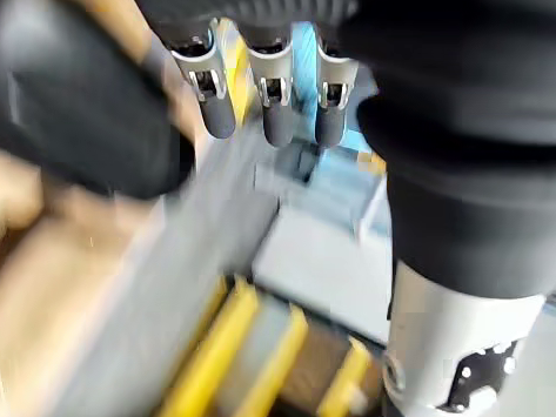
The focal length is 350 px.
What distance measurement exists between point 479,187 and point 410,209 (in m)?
0.02

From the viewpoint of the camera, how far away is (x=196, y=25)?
115 mm

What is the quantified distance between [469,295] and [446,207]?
33 millimetres

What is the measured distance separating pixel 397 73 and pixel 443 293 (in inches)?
2.69

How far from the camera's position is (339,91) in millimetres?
143

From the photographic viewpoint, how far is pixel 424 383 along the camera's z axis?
126 millimetres

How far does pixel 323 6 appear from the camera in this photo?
2.83 inches

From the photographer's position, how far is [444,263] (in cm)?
9.5

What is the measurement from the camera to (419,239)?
0.314ft

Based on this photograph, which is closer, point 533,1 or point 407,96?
point 533,1

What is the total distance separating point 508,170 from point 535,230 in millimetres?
22

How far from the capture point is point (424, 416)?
5.31 inches

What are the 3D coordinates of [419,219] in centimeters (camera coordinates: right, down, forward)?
(3.8, 0.3, 9.1)

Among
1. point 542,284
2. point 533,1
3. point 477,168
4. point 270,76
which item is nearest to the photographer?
point 533,1

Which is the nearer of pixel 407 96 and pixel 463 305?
pixel 407 96

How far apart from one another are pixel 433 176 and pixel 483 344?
71mm

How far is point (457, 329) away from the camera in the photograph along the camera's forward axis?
0.11m

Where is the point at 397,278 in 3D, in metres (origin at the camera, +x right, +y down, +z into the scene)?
(0.042, 0.025, 0.119)

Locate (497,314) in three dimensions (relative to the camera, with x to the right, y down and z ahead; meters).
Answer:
(0.066, 0.032, 0.098)

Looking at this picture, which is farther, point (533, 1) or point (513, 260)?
point (513, 260)

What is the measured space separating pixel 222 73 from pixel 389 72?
0.307 feet

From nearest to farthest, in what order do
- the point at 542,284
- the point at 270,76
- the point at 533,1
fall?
the point at 533,1, the point at 542,284, the point at 270,76

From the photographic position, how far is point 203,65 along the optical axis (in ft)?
0.45
